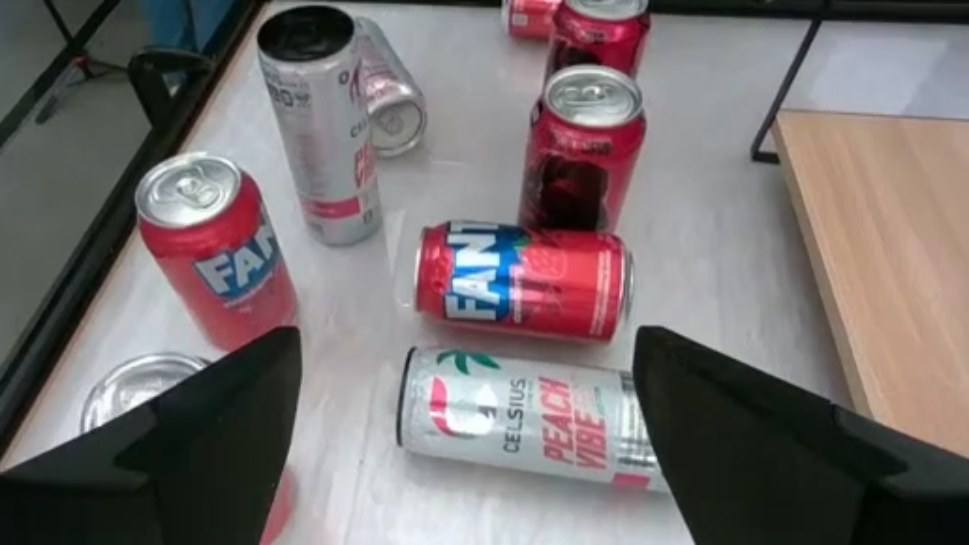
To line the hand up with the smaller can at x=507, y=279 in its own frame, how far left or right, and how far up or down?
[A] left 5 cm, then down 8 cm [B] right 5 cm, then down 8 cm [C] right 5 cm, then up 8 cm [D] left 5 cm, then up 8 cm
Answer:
B
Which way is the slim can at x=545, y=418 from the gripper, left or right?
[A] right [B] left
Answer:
A
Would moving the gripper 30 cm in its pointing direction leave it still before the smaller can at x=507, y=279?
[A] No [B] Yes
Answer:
A
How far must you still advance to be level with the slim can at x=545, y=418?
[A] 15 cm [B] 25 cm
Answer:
A
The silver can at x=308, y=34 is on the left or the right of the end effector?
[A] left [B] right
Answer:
A
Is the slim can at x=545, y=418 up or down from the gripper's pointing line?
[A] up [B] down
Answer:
B
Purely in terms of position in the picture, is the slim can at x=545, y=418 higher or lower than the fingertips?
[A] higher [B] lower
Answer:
B
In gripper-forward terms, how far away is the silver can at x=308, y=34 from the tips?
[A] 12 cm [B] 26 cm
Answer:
B
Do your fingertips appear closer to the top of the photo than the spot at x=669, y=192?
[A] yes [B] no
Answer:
B
